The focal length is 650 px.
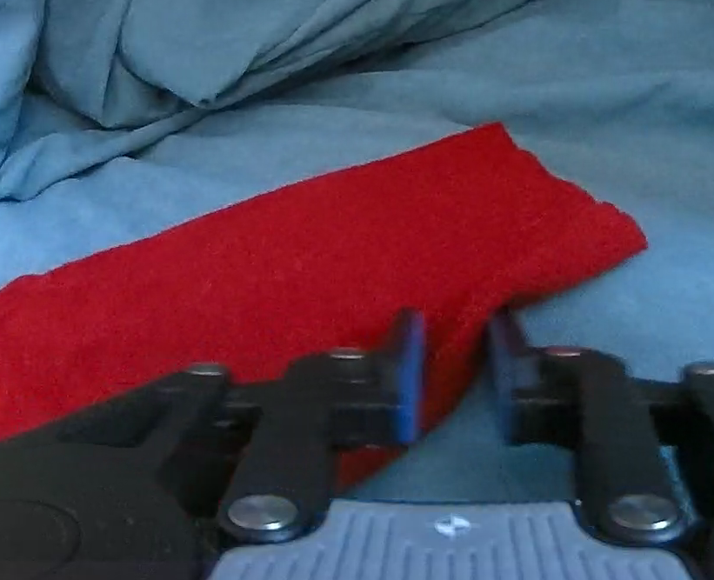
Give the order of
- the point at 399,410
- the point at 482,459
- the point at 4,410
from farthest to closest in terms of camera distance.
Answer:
the point at 4,410
the point at 482,459
the point at 399,410

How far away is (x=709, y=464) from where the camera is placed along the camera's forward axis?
72 mm

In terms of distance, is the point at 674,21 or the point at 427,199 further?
the point at 674,21

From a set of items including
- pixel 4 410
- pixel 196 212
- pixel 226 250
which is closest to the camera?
pixel 4 410

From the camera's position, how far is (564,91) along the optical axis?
0.699 ft

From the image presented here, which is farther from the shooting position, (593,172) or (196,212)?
(196,212)

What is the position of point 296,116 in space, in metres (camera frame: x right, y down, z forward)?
(-0.025, -0.070, 0.256)

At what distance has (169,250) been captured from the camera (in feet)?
0.61

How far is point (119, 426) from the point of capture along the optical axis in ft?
0.27

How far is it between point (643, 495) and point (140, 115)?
279 millimetres

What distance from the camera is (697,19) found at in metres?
0.23

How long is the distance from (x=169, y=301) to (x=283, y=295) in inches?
1.25

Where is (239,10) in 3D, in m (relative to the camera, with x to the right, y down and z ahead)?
(-0.059, -0.128, 0.281)

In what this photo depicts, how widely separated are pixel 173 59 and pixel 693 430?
27.2 cm

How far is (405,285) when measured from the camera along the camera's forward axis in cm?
14.8

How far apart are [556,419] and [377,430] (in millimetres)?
26

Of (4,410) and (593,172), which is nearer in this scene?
(4,410)

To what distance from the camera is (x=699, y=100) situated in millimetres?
183

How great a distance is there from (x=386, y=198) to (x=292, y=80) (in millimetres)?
146

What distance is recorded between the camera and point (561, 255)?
13.9cm

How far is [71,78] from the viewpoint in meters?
0.28

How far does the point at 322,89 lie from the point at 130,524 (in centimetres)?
25.6

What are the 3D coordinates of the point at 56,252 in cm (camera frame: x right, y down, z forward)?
(-11.1, -1.0, 21.9)
